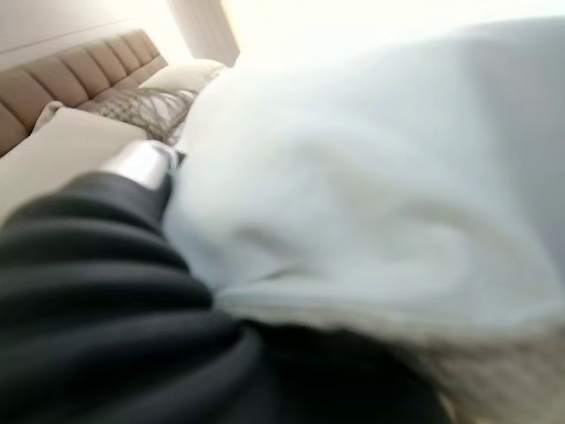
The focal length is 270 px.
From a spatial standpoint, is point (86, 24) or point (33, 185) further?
point (86, 24)

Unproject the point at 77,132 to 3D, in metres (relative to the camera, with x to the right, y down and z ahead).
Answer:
(-0.613, -0.200, 0.929)

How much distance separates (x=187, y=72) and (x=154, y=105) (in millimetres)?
520

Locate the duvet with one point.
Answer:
(371,202)

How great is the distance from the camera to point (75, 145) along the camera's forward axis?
0.874 metres

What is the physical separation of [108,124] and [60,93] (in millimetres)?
375

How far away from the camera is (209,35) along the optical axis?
9.416ft

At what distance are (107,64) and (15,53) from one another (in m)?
0.475

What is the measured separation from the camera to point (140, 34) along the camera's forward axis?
6.329 ft

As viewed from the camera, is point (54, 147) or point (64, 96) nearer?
point (54, 147)

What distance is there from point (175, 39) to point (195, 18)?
0.446m

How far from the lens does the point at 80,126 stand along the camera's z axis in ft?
3.149

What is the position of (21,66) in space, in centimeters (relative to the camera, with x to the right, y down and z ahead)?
(-91.3, -47.5, 107.0)

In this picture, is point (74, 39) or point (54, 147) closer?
point (54, 147)

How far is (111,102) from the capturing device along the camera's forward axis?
3.866ft

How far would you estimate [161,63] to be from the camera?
2042mm

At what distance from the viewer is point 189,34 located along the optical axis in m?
2.744

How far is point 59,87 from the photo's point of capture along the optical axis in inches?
47.03
